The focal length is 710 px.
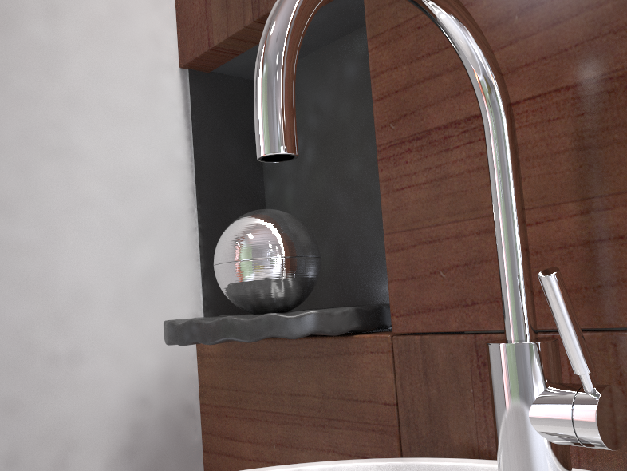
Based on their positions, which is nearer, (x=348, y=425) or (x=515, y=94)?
(x=515, y=94)

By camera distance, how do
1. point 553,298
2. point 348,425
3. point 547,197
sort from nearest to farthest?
1. point 553,298
2. point 547,197
3. point 348,425

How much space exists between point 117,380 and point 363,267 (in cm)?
29

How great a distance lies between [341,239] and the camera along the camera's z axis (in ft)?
2.59

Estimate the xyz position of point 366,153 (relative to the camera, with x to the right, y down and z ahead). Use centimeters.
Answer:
(6, -9, 76)

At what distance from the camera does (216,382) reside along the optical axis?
77 centimetres

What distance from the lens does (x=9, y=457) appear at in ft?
2.19

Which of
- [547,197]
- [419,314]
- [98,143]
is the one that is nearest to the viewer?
[547,197]

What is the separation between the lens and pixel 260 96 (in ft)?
1.04

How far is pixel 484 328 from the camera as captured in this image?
0.50 metres

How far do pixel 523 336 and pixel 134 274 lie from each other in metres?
0.48

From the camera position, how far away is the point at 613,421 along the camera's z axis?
0.37 meters

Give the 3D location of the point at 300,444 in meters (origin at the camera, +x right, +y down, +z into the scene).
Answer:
(-0.01, 0.20, 0.66)

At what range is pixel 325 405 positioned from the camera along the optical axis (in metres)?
0.63

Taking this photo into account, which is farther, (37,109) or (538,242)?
(37,109)

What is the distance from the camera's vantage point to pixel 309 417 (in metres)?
0.65

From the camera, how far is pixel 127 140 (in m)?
0.79

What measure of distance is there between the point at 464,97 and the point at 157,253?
0.42m

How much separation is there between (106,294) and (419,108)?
0.40 metres

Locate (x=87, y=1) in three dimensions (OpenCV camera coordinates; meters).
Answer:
(-0.25, -0.26, 0.78)

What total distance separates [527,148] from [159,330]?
0.47 meters

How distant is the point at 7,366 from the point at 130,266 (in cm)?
16

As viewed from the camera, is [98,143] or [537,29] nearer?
[537,29]
